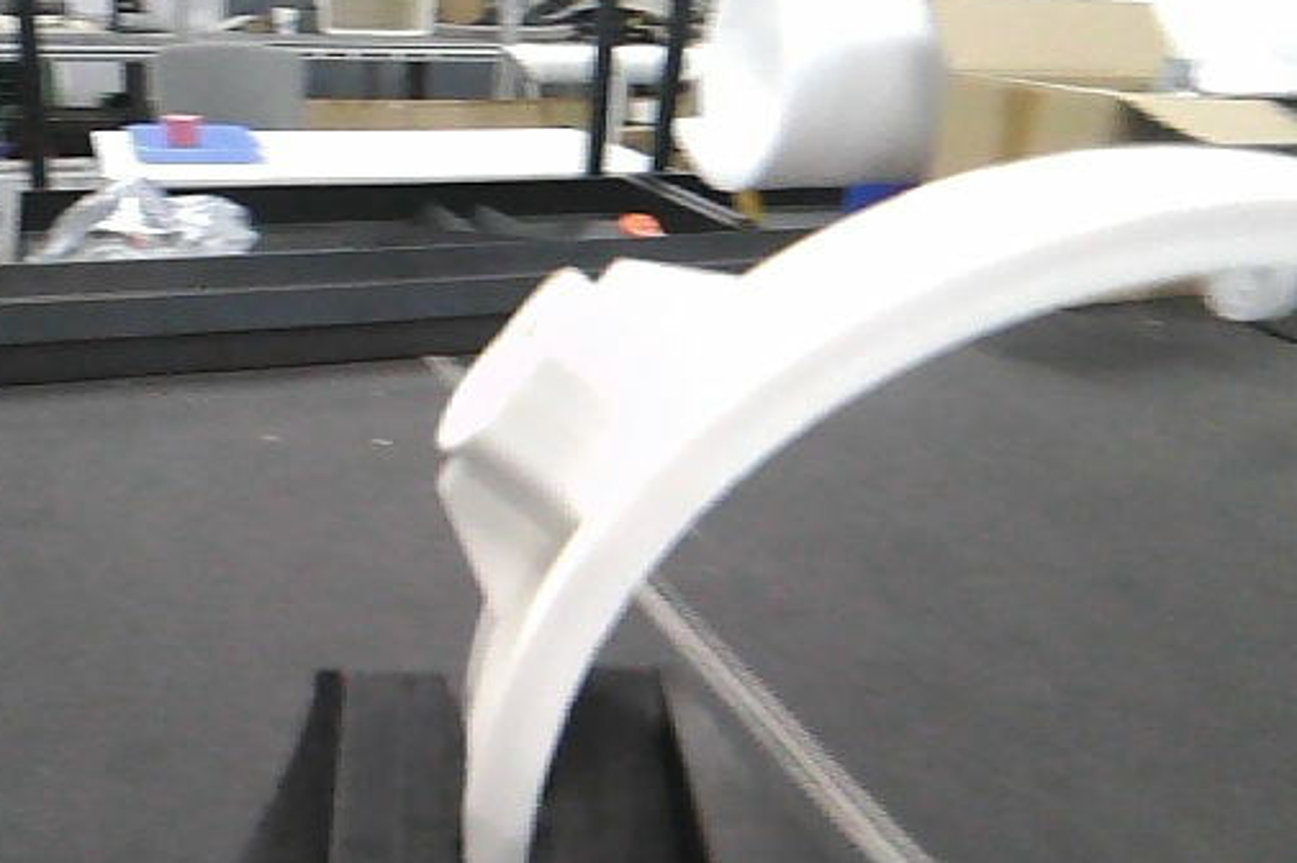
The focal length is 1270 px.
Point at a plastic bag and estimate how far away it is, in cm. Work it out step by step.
Position in the image: (121, 222)
Endpoints: (56, 223), (248, 215)
Size in the image = √((248 - 56)² + (223 - 215)²) = 192 px
Real size ≈ 28.2 cm
Distance from the camera = focal length × real size / size in the image = 1270 × 28.2 / 192 = 186.5 cm
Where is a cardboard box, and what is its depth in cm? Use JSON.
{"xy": [1079, 55], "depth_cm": 187.3}
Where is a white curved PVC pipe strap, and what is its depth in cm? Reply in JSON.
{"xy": [818, 93], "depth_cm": 190.6}
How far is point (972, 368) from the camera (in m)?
1.333
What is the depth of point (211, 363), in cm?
119.2
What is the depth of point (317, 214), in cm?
217.8
